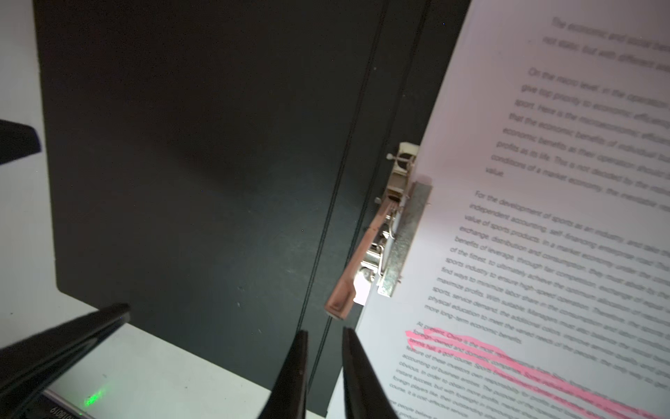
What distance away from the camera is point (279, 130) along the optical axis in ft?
0.469

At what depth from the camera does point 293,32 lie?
0.423 ft

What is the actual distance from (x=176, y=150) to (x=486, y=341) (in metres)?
0.235

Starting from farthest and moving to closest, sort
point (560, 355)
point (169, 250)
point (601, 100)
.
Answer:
point (169, 250) → point (560, 355) → point (601, 100)

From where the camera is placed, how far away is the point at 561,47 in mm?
107

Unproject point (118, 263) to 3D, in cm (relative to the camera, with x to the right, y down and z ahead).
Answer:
(-17.6, 4.4, 20.0)

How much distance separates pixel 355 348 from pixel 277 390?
0.091 feet

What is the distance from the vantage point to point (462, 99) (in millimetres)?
119

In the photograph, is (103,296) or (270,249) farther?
(103,296)

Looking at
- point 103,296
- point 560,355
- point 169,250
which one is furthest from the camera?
point 103,296

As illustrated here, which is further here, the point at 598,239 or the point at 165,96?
the point at 165,96

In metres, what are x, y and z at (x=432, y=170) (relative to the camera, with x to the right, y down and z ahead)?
(0.061, -0.020, 0.130)

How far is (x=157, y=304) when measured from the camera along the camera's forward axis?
0.664 ft

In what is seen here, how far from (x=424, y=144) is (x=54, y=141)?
10.75 inches

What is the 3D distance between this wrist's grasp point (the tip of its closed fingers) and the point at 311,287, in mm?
71

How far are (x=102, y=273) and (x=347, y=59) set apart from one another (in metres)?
0.259

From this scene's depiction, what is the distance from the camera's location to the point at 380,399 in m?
0.060

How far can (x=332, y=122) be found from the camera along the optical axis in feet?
0.445

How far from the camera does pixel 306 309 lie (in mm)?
170

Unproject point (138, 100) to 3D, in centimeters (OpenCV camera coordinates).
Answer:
(-12.5, -6.9, 15.9)

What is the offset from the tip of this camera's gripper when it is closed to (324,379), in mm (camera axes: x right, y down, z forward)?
(2, 74, 88)

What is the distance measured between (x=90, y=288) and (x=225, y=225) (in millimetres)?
165

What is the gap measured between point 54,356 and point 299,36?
6.74 inches

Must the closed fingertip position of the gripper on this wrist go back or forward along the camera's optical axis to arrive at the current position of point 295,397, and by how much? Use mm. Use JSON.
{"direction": "back", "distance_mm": 33}

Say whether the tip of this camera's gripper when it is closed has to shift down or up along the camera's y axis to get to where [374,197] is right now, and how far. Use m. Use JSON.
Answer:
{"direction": "up", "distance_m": 0.057}

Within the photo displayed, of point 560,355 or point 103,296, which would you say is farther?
point 103,296

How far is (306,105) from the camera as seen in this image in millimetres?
136
